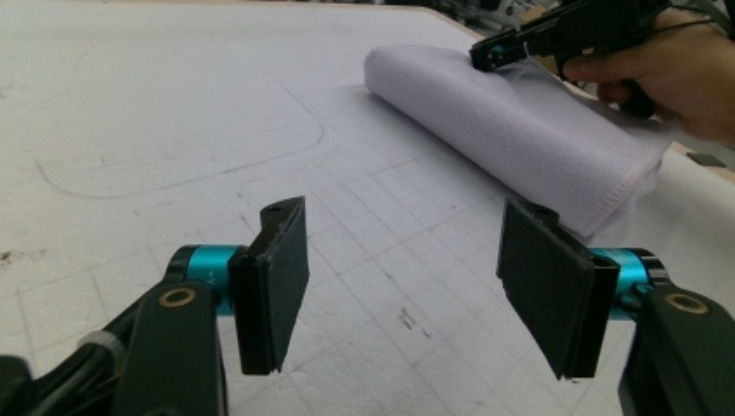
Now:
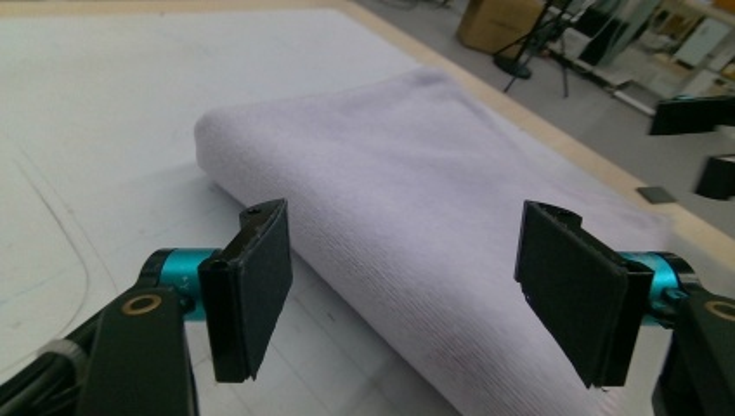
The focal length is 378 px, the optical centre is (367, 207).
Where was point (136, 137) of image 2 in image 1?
[322, 69]
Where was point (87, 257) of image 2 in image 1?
[317, 117]
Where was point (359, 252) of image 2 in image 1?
[483, 114]
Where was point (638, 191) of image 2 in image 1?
[688, 155]
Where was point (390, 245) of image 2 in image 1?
[503, 110]
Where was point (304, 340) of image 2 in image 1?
[444, 172]
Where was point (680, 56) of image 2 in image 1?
out of view
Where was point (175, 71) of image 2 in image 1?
[333, 39]
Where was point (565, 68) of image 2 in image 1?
hidden
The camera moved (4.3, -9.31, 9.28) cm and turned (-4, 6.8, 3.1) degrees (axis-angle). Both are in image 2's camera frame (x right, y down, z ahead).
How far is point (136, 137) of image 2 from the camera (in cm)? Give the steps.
Same point in image 1: (322, 69)
Lens distortion: small
With the camera's turn undone = (322, 69) rotated by (4, -6.8, -3.1) degrees = (265, 39)
Parallax in x = 265 − 136 = 129 px
Pixels from centre = 265 − 367 = -102 px
Depth = (focal length × move right − pixels from centre × move ahead) / parallax = (378 × 4.3 − (-102) × 9.28) / 129 = (1625.4 − (-946.56)) / 129 = 2571.96 / 129 = 19.9 cm
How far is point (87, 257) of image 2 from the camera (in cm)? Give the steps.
Same point in image 1: (317, 117)
Lens distortion: small
With the camera's turn undone = (317, 117) rotated by (4, -6.8, -3.1) degrees = (263, 90)
Parallax in x = 263 − 87 = 176 px
Pixels from centre = 263 − 367 = -104 px
Depth = (focal length × move right − pixels from centre × move ahead) / parallax = (378 × 4.3 − (-104) × 9.28) / 176 = (1625.4 − (-965.12)) / 176 = 2590.52 / 176 = 14.7 cm
